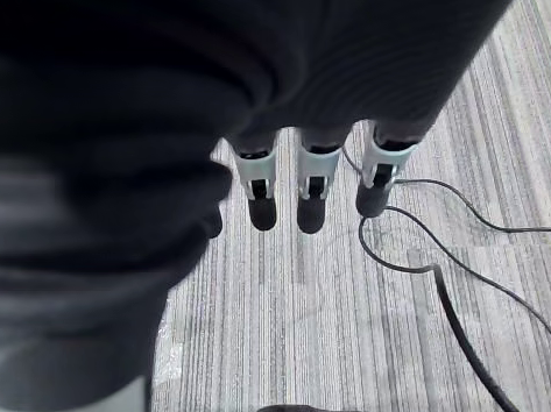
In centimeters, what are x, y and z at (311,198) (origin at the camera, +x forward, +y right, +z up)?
(19.1, 1.8, 0.4)

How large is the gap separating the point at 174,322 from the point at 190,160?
0.563 m

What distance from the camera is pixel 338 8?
0.071 m

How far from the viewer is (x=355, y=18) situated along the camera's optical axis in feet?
0.244

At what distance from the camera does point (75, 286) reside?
0.201 ft

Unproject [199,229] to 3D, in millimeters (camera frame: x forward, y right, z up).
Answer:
(77, -16, -5)

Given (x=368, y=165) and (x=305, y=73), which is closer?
(x=305, y=73)

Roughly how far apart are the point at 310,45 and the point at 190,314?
0.562 meters

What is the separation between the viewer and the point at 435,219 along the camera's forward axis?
0.673 metres

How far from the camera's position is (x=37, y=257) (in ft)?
0.189

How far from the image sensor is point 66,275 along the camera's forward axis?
60 mm

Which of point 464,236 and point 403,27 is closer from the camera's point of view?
point 403,27

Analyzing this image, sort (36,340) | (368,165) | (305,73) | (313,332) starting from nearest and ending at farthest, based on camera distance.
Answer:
(36,340) → (305,73) → (368,165) → (313,332)

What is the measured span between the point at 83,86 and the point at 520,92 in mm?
929

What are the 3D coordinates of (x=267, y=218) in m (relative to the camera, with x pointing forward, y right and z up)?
(0.203, -0.005, -0.007)

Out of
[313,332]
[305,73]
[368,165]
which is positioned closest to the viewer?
[305,73]

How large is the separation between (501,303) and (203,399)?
0.509m

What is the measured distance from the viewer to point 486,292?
24.16 inches

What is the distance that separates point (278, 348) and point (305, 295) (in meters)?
0.099

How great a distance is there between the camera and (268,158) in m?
0.147

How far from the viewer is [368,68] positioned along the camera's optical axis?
0.088 meters

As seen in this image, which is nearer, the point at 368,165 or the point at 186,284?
the point at 368,165

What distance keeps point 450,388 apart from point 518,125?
0.525 m
